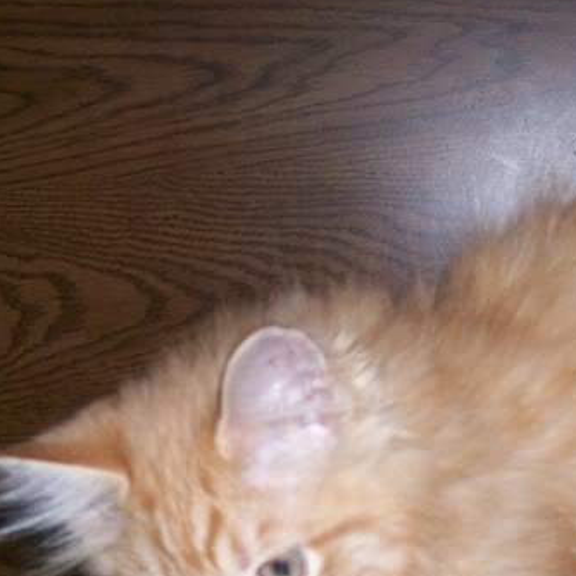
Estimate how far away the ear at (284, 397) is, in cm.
49.0
